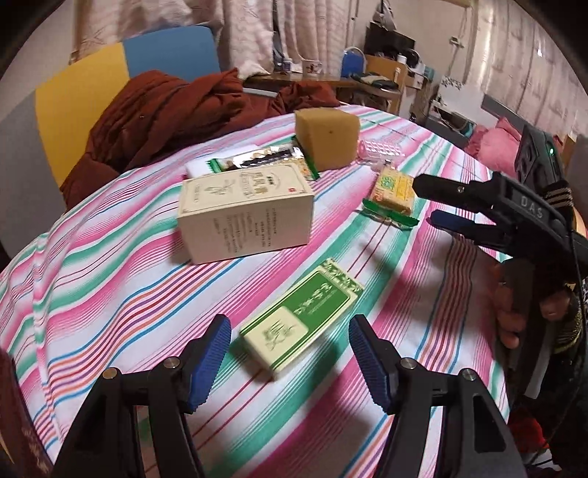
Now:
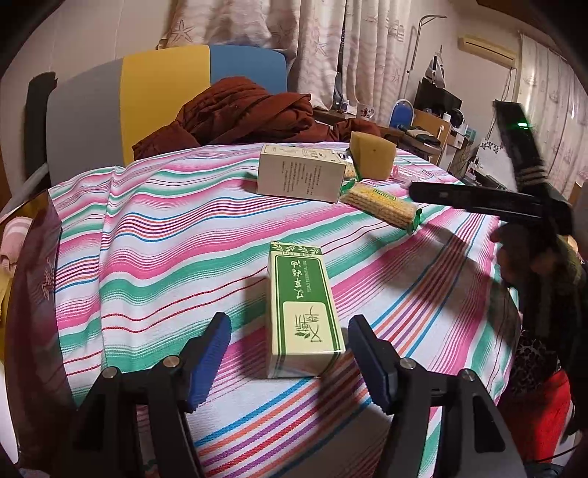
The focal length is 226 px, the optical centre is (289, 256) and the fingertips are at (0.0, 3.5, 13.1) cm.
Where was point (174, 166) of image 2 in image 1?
[82, 238]
